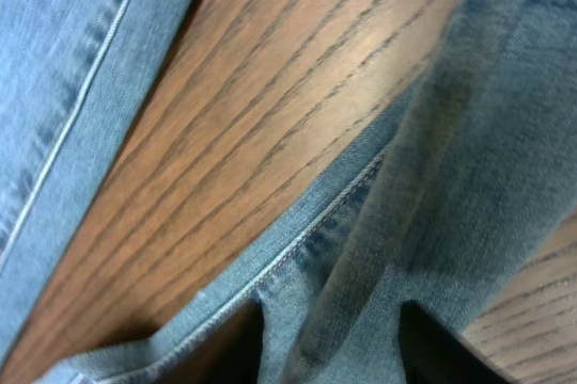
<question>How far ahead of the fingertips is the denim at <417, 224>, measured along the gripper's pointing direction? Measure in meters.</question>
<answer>0.027 metres</answer>
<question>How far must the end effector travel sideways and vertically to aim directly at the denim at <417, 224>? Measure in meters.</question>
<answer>0.028 metres to the right / 0.014 metres up</answer>
